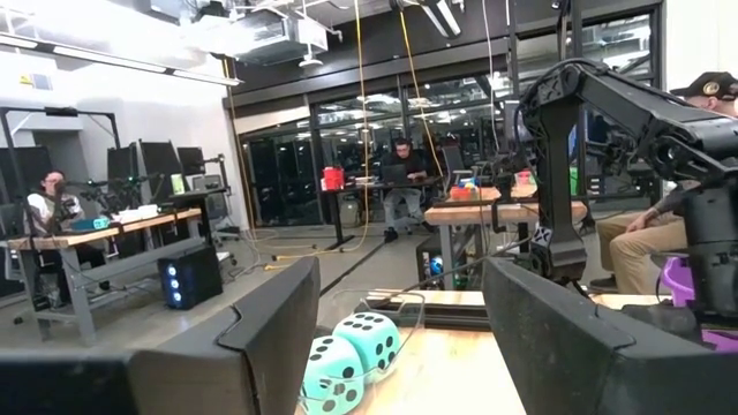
From where this photo was taken, how far away is the spot at pixel (309, 244) (centimetres)? Say it as you would aloud. Four hundred ninety centimetres.
Tell me how far into the scene the spot at pixel (680, 205) sits, measured from the camera. Measure in centimetres. Say it as you would aloud. Thirty-seven centimetres.
Looking at this photo, what's the depth of the spot at pixel (63, 271) (centimetres)? Say it as you would aloud. Two hundred eighty-eight centimetres.
Estimate depth: the spot at pixel (201, 66). Measure in centimetres. Say it as you would aloud. Five hundred two centimetres.
